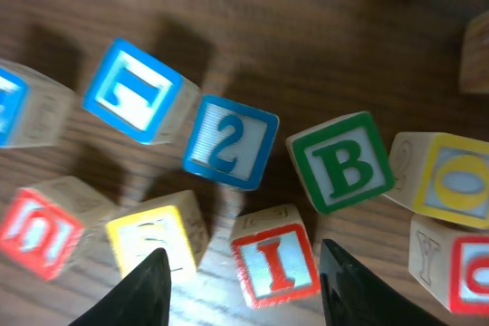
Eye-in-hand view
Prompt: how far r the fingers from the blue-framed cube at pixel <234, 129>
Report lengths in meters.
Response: 0.049

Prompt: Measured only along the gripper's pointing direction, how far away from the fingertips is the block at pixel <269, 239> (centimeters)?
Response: 1.8

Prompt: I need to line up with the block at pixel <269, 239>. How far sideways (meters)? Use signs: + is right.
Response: +0.012

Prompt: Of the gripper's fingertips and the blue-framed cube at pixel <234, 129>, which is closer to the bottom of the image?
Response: the gripper's fingertips

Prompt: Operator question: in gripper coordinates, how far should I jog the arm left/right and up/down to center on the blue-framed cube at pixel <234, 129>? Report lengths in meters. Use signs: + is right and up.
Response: -0.001, +0.037

